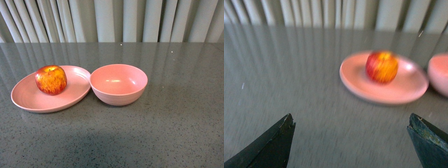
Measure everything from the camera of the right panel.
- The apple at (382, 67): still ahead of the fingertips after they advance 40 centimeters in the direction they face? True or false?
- False
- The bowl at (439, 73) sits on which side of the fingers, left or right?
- Right
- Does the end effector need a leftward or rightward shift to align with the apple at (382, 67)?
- Right
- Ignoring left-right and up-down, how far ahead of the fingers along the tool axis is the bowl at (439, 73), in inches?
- About 6.8 inches
